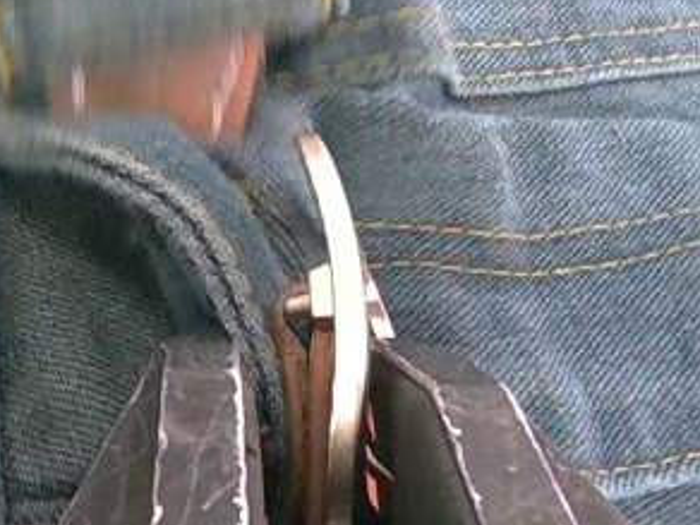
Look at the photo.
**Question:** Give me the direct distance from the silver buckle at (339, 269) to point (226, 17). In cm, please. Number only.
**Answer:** 3.6

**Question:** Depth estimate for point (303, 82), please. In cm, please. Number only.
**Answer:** 13.6

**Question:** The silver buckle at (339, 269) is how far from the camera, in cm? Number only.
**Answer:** 9.4

